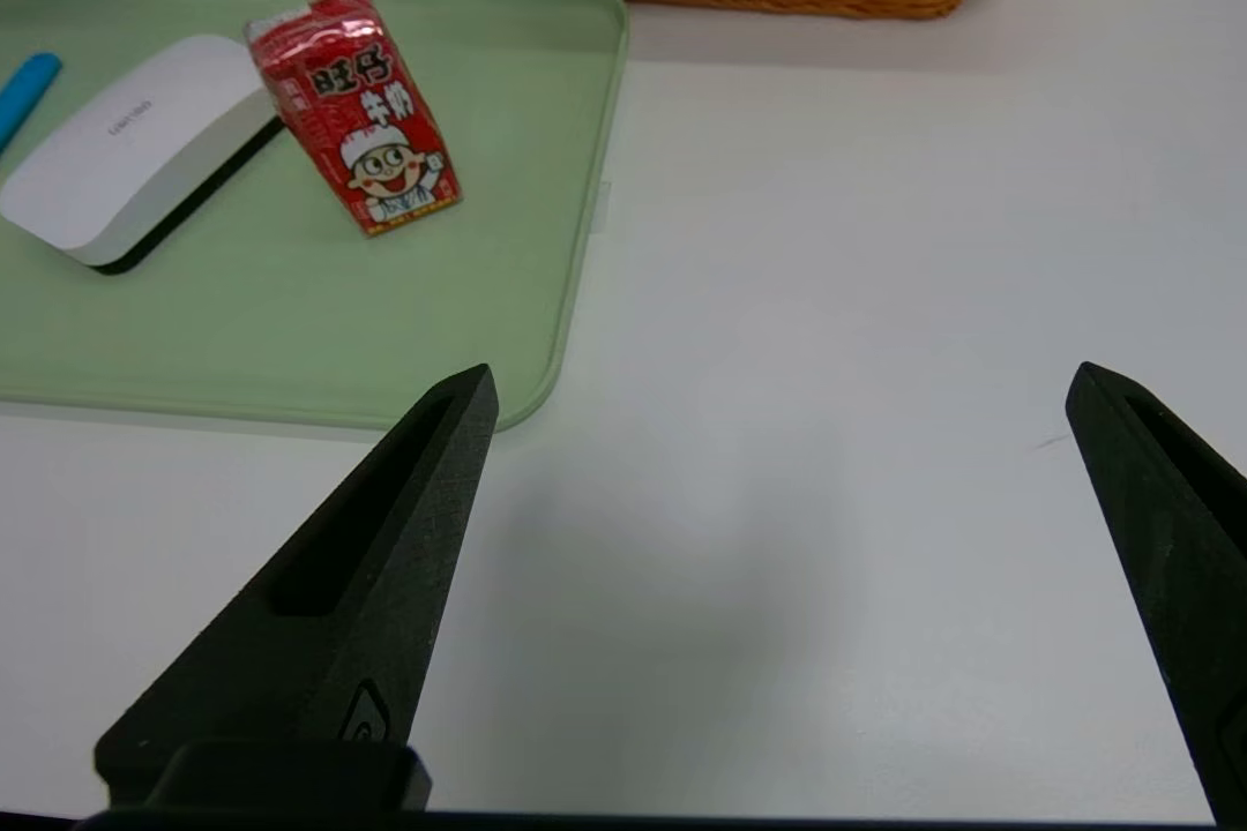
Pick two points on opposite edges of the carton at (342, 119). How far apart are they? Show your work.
True size ≈ 5.0 cm
Opposite edges: (299, 142), (414, 82)
Size in the image = √((414 − 299)² + (142 − 82)²) = 130 px
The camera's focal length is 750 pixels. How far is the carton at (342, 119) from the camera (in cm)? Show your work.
Distance = focal length × true size ÷ size in the image = 750 × 5.0 ÷ 130 = 28.8 cm
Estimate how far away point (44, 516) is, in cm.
28.6
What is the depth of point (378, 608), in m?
0.08
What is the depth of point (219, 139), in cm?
34.0
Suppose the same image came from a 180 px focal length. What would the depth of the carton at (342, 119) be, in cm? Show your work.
Distance = focal length × true size ÷ size in the image = 180 × 5.0 ÷ 130 = 6.9 cm
